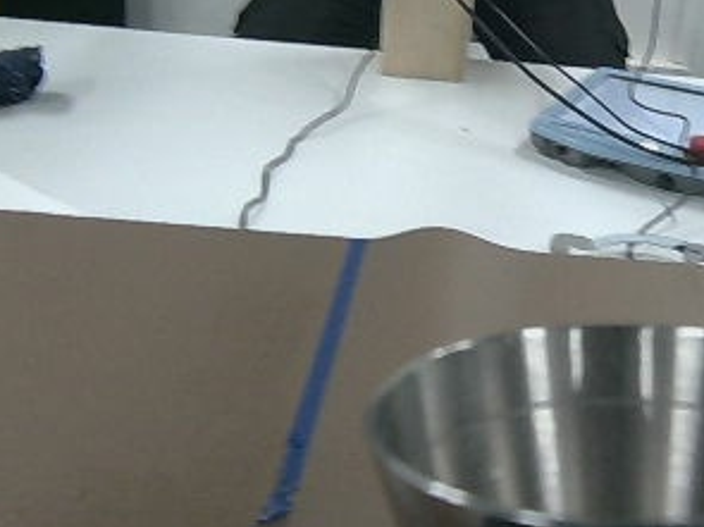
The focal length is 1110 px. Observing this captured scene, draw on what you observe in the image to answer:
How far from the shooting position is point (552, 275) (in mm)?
632

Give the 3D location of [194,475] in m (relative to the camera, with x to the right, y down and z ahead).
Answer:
(-0.063, 0.086, 0.479)

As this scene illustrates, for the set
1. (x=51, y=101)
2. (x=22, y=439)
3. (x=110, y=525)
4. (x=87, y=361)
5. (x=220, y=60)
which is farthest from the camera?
(x=220, y=60)

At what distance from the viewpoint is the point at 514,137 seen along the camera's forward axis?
1091 millimetres

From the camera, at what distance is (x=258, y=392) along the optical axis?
1.736 feet

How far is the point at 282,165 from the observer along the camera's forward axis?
1.010m

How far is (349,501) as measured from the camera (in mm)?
463

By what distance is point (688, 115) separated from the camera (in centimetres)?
107.4

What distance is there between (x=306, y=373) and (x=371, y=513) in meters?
0.103

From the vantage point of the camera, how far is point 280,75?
1225 millimetres

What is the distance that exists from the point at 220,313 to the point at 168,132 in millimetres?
512

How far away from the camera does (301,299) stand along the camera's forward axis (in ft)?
1.979

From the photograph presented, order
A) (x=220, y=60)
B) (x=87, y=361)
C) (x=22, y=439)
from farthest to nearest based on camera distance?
(x=220, y=60), (x=87, y=361), (x=22, y=439)

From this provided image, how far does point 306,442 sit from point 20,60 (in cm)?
72.6

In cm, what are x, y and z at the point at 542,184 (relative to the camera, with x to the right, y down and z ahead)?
(17.1, -7.0, 98.7)

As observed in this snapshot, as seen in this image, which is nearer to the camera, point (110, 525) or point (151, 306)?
point (110, 525)

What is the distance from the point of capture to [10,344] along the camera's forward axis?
22.19 inches

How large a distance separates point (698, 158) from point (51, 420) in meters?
0.643

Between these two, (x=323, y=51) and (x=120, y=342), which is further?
(x=323, y=51)

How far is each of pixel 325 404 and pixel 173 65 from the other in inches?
31.36

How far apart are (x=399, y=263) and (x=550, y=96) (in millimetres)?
621

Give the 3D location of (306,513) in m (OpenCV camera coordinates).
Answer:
(-0.017, 0.099, 0.458)
